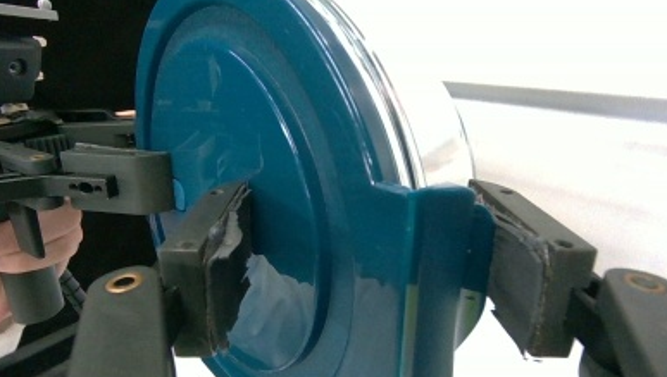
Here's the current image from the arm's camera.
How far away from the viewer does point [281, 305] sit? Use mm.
About 96 mm.
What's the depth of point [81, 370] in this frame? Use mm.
About 44 mm.
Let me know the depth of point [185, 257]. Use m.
About 0.064 m.
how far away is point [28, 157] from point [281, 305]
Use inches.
About 4.7 in.
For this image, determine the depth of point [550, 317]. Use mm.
About 68 mm.
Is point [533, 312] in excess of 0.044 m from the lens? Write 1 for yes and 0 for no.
1
